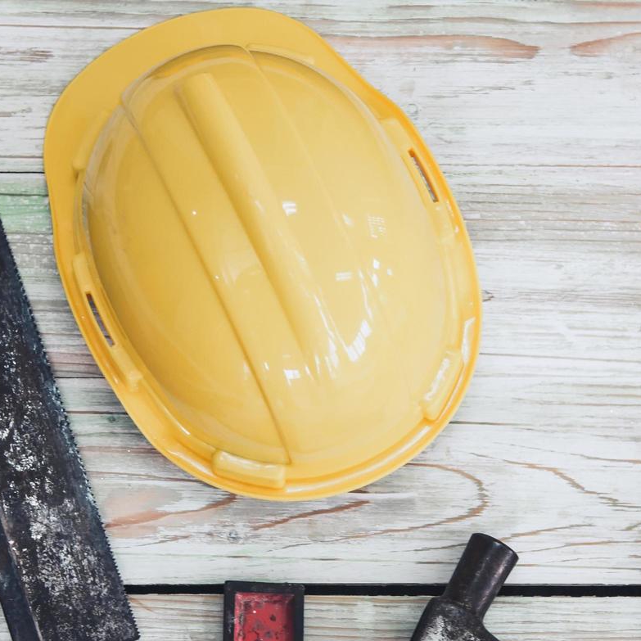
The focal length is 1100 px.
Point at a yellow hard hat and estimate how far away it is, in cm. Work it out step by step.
Pixel: (259, 257)
Edge pixels: (135, 34), (383, 475)
Size in pixels = √((383 − 135)² + (475 − 34)²) = 506 px
Actual size ≈ 26.9 cm
Distance = focal length × actual size / size in pixels = 1100 × 26.9 / 506 = 58.5 cm
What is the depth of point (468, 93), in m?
0.676
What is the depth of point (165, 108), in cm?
57.5
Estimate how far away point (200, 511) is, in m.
0.655
